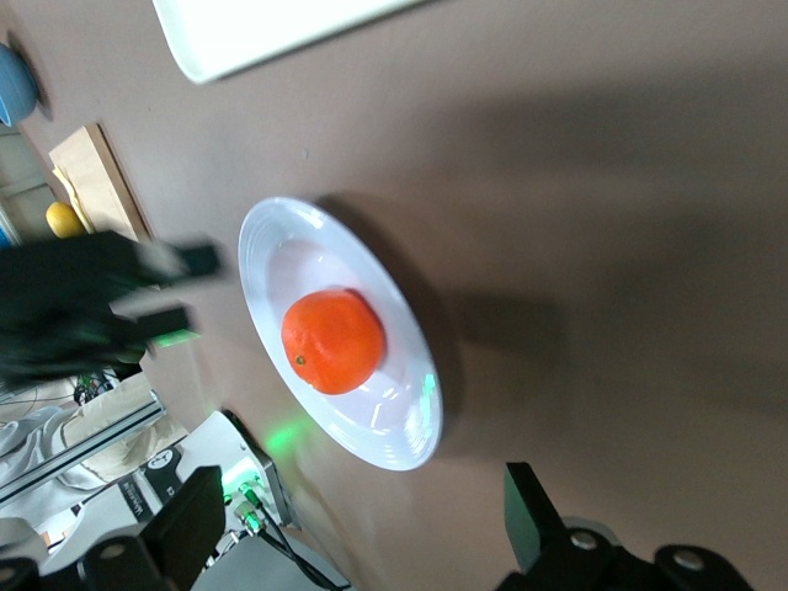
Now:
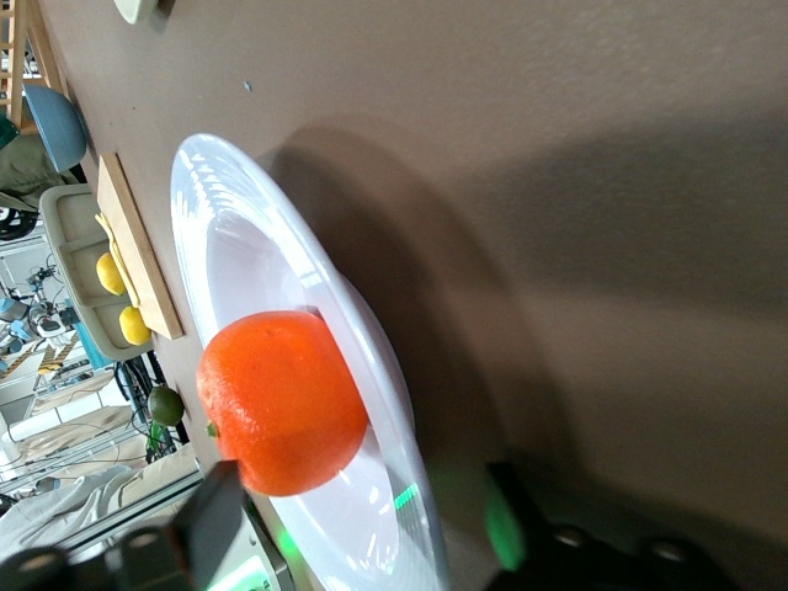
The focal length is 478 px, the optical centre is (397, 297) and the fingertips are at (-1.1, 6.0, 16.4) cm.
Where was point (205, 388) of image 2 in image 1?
[294, 336]
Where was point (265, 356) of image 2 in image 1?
[331, 319]
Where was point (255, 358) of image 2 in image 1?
[326, 321]
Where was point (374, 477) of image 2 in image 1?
[388, 383]
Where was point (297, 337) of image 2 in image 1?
[348, 310]
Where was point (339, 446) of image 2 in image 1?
[368, 368]
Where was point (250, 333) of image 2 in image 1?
[321, 307]
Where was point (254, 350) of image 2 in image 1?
[325, 316]
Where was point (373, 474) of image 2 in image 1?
[387, 382]
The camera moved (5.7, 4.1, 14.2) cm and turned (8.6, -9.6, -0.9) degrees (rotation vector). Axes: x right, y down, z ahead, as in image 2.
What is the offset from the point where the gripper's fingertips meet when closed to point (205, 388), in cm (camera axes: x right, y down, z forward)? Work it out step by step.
In image 1: (294, 336)
Lens distortion: small
Without the rotation = (294, 336) rotated by (-8.6, 9.6, 0.9) degrees = (373, 407)
Parallax in x = 373 - 205 = 168 px
Pixels from centre = 373 - 397 = -24 px
Depth = (focal length * move right - pixels from centre * move ahead) / parallax = (478 * 5.7 - (-24) * 14.2) / 168 = (2724.6 - (-340.8)) / 168 = 3065.4 / 168 = 18.2 cm
Right of the camera = (x - centre x) * depth / focal length = (205 - 397) * 18.2 / 478 = -7.3 cm
Down from the camera = (y - centre y) * depth / focal length = (388 - 297) * 18.2 / 478 = 3.5 cm
Offset = (right, down, depth) - fingertips = (-7.3, 3.5, 18.2) - (-1.1, 6.0, 16.4) = (-6.2, -2.5, 1.8) cm
Is that point where the fingertips would close? no
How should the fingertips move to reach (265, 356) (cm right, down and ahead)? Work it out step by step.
In image 1: (331, 319)
Lens distortion: small
Without the rotation = (331, 319) rotated by (-8.6, 9.6, 0.9) degrees = (410, 391)
Parallax in x = 410 - 265 = 145 px
Pixels from centre = 410 - 397 = 13 px
Depth = (focal length * move right - pixels from centre * move ahead) / parallax = (478 * 5.7 - 13 * 14.2) / 145 = (2724.6 - 184.6) / 145 = 2540 / 145 = 17.5 cm
Right of the camera = (x - centre x) * depth / focal length = (265 - 397) * 17.5 / 478 = -4.8 cm
Down from the camera = (y - centre y) * depth / focal length = (356 - 297) * 17.5 / 478 = 2.2 cm
Offset = (right, down, depth) - fingertips = (-4.8, 2.2, 17.5) - (-1.1, 6.0, 16.4) = (-3.7, -3.8, 1.1) cm
Is that point where the fingertips would close? no
